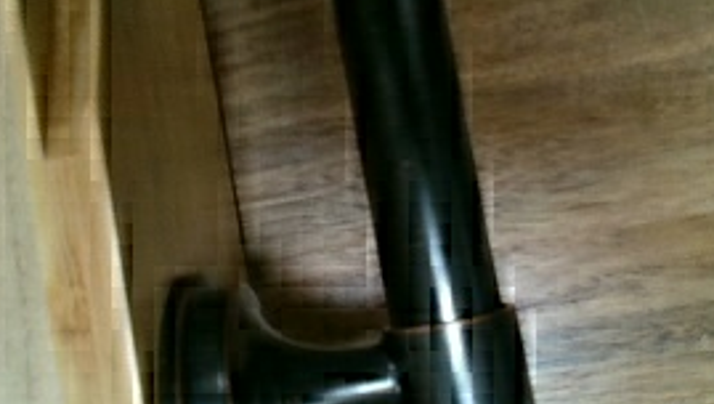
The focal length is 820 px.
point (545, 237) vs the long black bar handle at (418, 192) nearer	The long black bar handle at (418, 192)
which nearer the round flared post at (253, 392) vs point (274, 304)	The round flared post at (253, 392)
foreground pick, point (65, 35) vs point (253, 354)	Point (65, 35)
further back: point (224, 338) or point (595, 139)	Point (595, 139)
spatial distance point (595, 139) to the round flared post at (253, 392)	114 mm
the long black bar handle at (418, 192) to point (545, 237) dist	70 mm
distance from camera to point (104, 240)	138 mm
